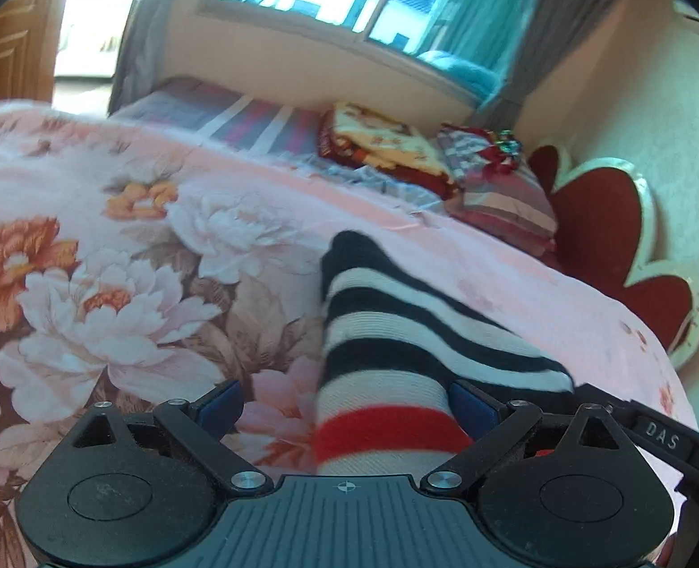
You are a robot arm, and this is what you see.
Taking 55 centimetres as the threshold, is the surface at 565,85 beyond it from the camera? Yes.
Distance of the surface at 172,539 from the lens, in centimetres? 3.8 centimetres.
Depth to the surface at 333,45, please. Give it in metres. 1.320 metres.
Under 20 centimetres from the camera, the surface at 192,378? Yes.
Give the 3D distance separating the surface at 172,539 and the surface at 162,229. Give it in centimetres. 20.6 centimetres.
